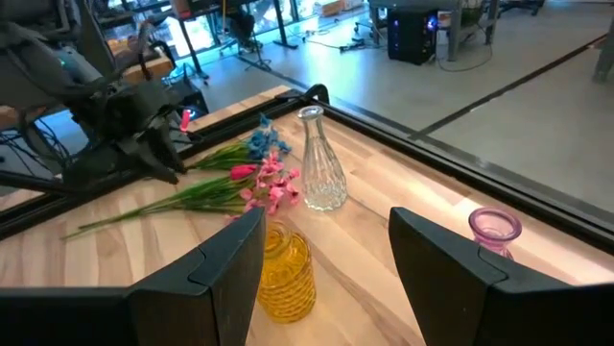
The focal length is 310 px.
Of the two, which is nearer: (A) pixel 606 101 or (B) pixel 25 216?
(B) pixel 25 216

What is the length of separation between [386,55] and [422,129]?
1762mm

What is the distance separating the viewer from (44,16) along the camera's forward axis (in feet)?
1.085

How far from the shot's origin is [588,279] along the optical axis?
307 millimetres

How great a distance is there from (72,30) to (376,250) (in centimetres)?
42.3

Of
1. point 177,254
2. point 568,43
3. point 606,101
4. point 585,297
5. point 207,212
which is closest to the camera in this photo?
point 585,297

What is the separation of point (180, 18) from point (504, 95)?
351.0cm

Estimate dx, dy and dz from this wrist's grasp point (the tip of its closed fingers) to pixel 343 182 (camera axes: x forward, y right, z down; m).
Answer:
(0.345, 0.045, -0.001)

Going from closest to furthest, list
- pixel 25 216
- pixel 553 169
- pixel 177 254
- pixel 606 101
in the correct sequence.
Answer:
pixel 177 254 → pixel 25 216 → pixel 553 169 → pixel 606 101

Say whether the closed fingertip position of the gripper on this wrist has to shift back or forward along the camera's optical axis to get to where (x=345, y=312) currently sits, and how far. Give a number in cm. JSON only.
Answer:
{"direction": "forward", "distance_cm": 21.5}

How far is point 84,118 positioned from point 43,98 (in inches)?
3.12

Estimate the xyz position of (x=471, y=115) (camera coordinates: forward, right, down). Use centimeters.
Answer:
(219.7, 117.6, -38.0)

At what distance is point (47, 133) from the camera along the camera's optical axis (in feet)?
4.684

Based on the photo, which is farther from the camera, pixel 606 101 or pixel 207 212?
pixel 606 101

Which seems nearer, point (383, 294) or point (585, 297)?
point (585, 297)

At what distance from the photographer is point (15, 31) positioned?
0.905ft

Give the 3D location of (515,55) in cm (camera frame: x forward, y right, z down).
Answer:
(291.3, 198.4, -107.7)

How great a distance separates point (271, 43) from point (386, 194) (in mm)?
4954

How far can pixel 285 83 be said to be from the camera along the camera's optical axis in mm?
3349

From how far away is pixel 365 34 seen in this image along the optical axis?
13.561 feet

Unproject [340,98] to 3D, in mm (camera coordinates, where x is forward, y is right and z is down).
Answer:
(2820, 313, -641)

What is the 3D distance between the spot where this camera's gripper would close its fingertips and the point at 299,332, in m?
0.255

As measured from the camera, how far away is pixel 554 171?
5.310 ft

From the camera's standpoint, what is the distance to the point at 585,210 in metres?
1.385

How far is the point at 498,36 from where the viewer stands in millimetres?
3436

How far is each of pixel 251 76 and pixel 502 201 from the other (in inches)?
138.84

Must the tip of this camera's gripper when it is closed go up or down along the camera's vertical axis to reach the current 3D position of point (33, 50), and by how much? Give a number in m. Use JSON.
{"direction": "up", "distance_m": 0.126}
